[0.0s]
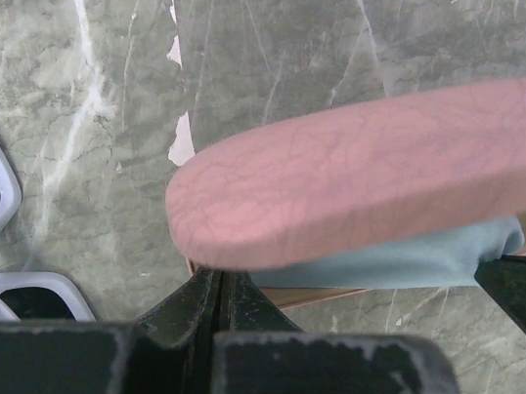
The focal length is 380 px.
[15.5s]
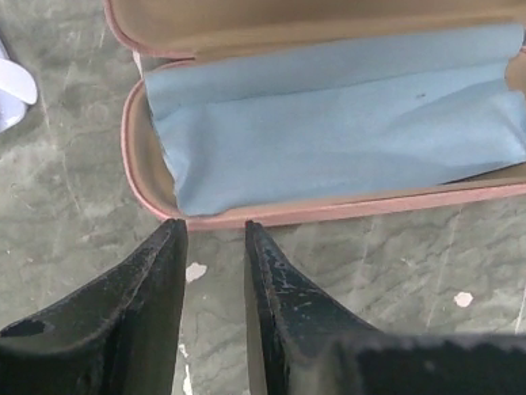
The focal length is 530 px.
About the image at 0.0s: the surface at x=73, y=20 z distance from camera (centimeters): 14
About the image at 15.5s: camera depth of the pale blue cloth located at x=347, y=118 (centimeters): 19
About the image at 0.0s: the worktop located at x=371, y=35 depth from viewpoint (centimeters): 16
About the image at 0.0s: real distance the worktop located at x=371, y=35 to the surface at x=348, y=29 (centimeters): 1
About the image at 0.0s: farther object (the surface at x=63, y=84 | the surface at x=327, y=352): surface at x=63, y=84
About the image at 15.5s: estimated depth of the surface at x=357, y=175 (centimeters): 18
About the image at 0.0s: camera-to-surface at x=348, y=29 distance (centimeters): 16
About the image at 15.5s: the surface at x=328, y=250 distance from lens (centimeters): 21
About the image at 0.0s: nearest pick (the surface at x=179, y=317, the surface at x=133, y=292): surface at x=179, y=317
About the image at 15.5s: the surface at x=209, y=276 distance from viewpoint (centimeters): 21
